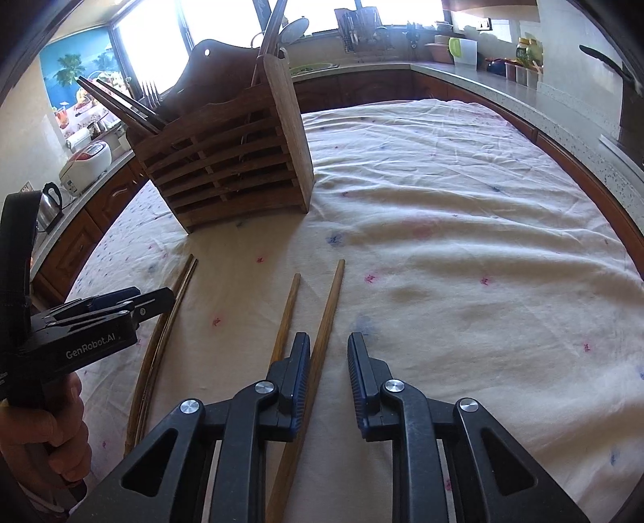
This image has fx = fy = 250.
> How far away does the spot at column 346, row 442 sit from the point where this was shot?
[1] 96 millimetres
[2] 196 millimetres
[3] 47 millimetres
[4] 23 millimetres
1
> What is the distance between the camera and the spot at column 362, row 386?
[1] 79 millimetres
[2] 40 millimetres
1
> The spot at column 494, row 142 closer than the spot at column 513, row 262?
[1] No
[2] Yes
1
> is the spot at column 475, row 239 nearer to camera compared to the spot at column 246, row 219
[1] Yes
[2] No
1
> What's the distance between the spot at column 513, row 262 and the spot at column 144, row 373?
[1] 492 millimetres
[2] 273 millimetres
2
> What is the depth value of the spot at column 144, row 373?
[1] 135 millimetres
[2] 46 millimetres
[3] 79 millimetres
1
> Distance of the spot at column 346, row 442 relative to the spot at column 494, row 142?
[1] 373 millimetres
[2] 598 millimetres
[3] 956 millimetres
1
